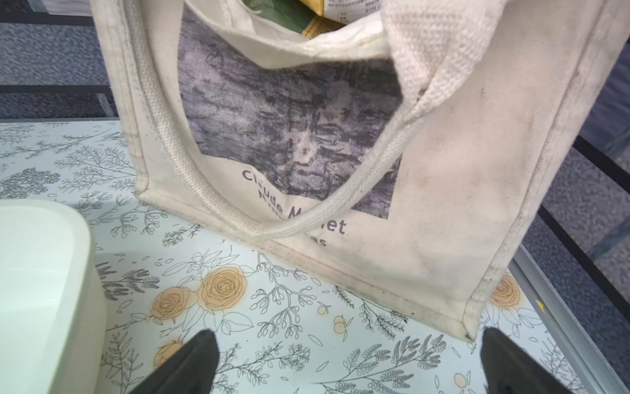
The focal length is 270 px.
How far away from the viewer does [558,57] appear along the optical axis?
0.397 feet

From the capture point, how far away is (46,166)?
35.7 cm

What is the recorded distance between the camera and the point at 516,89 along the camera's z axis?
13.7 cm

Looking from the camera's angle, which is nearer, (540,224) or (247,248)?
(247,248)

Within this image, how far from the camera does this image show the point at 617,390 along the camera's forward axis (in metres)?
0.199

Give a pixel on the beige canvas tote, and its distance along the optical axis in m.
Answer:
[437, 195], 0.186 m

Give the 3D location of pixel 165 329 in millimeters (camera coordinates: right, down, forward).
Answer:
(-115, 96, 231)

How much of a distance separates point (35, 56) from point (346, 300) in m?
0.518

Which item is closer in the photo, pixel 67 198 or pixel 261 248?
pixel 261 248

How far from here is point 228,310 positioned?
0.241 metres

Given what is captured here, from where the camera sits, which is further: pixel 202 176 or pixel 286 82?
pixel 202 176

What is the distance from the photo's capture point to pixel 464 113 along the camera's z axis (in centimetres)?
15.6

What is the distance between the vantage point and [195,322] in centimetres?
23.4

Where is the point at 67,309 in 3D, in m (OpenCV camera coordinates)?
(-0.127, 0.054, 0.159)

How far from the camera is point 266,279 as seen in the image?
0.261m

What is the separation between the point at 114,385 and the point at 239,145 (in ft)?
0.584

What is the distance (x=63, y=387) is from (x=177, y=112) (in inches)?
6.43

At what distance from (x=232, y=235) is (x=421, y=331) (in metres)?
0.197
